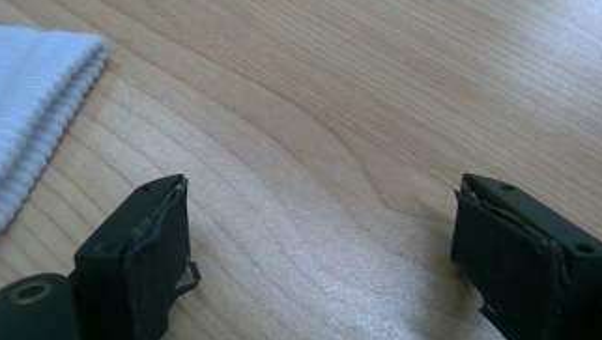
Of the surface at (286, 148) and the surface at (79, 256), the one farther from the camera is the surface at (286, 148).
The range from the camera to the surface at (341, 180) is 117 mm.
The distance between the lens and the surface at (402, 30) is 145 mm.
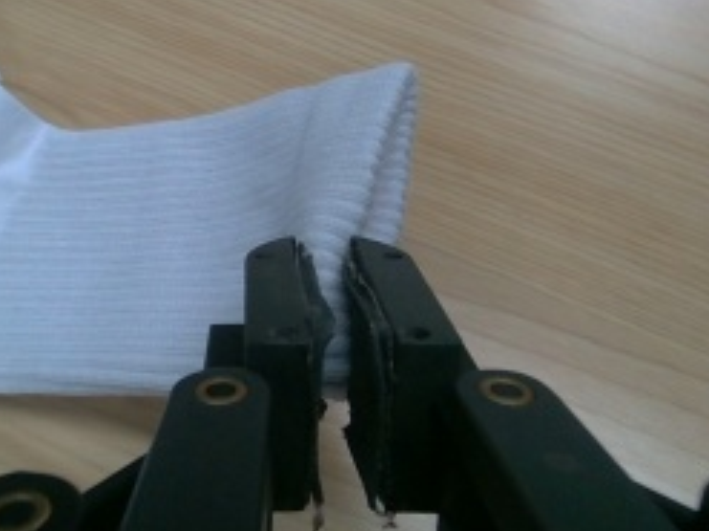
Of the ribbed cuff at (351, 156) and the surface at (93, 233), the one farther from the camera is the surface at (93, 233).
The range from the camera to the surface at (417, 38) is 196 mm.
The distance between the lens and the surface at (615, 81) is 193 mm.
